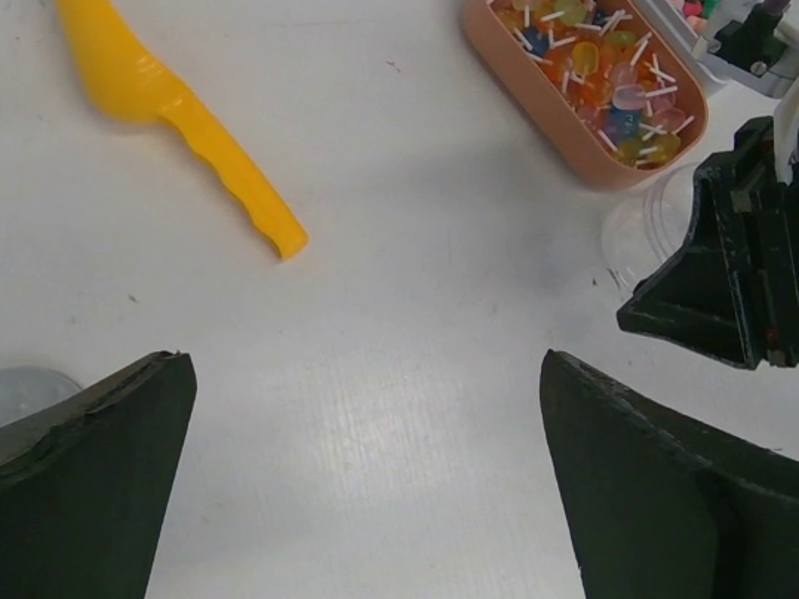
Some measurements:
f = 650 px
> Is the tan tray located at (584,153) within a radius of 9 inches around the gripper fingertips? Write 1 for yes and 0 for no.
0
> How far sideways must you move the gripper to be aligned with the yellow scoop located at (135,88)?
left: 134 millimetres
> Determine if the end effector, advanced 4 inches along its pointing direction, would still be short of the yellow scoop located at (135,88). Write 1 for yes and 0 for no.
1
